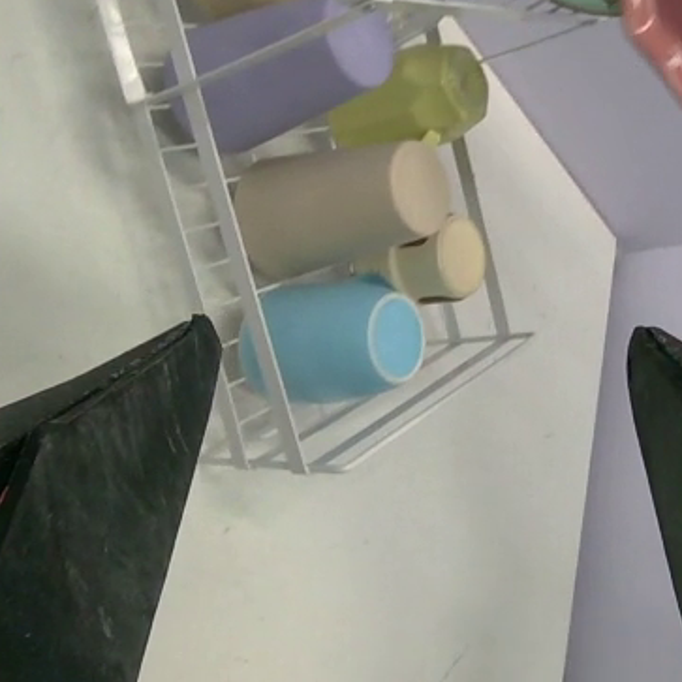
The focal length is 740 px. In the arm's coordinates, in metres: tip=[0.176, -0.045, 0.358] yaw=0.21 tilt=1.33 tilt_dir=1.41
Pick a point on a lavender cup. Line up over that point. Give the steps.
Lavender cup: pixel (275, 76)
Spot straight below the gripper: left of the picture
Offset right in the picture ≈ 0.141 m
Offset up in the picture ≈ 0.182 m
Picture right, in the arm's axes = (cos(yaw), sin(yaw)) = (cos(0.21), sin(0.21)) = (0.978, 0.208)
Picture up, in the arm's axes = (-sin(yaw), cos(yaw)) = (-0.208, 0.978)
Move = offset right * picture right + offset up * picture up = 0.141 * (0.978, 0.208) + 0.182 * (-0.208, 0.978) = (0.100, 0.207) m
New position = tip + move = (0.176, -0.045) + (0.100, 0.207) = (0.276, 0.162) m
Length of the move = sqrt(0.100^2 + 0.207^2) = 0.230 m
Lined up before the move (within 0.02 m)? 0.230 >= 0.02, so no
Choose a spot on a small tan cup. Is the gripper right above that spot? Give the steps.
Small tan cup: pixel (438, 263)
Spot straight below the gripper: left of the picture
Offset right in the picture ≈ 0.310 m
Offset up in the picture ≈ 0.106 m
Picture right, in the arm's axes = (cos(yaw), sin(yaw)) = (cos(0.21), sin(0.21)) = (0.978, 0.208)
Picture up, in the arm's axes = (-sin(yaw), cos(yaw)) = (-0.208, 0.978)
Move = offset right * picture right + offset up * picture up = 0.310 * (0.978, 0.208) + 0.106 * (-0.208, 0.978) = (0.281, 0.168) m
New position = tip + move = (0.176, -0.045) + (0.281, 0.168) = (0.457, 0.123) m
Length of the move = sqrt(0.281^2 + 0.168^2) = 0.327 m
Lined up (within 0.02 m)? 0.327 >= 0.02, so no
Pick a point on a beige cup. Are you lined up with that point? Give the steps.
Beige cup: pixel (331, 211)
Spot straight below the gripper: left of the picture
Offset right in the picture ≈ 0.199 m
Offset up in the picture ≈ 0.117 m
Picture right, in the arm's axes = (cos(yaw), sin(yaw)) = (cos(0.21), sin(0.21)) = (0.978, 0.208)
Picture up, in the arm's axes = (-sin(yaw), cos(yaw)) = (-0.208, 0.978)
Move = offset right * picture right + offset up * picture up = 0.199 * (0.978, 0.208) + 0.117 * (-0.208, 0.978) = (0.170, 0.156) m
New position = tip + move = (0.176, -0.045) + (0.170, 0.156) = (0.346, 0.111) m
Length of the move = sqrt(0.170^2 + 0.156^2) = 0.231 m
Lined up (within 0.02 m)? 0.231 >= 0.02, so no
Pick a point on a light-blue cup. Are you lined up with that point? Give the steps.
Light-blue cup: pixel (331, 341)
Spot straight below the gripper: left of the picture
Offset right in the picture ≈ 0.211 m
Offset up in the picture ≈ 0.038 m
Picture right, in the arm's axes = (cos(yaw), sin(yaw)) = (cos(0.21), sin(0.21)) = (0.978, 0.208)
Picture up, in the arm's axes = (-sin(yaw), cos(yaw)) = (-0.208, 0.978)
Move = offset right * picture right + offset up * picture up = 0.211 * (0.978, 0.208) + 0.038 * (-0.208, 0.978) = (0.198, 0.081) m
New position = tip + move = (0.176, -0.045) + (0.198, 0.081) = (0.374, 0.036) m
Length of the move = sqrt(0.198^2 + 0.081^2) = 0.214 m
Lined up (within 0.02 m)? 0.214 >= 0.02, so no
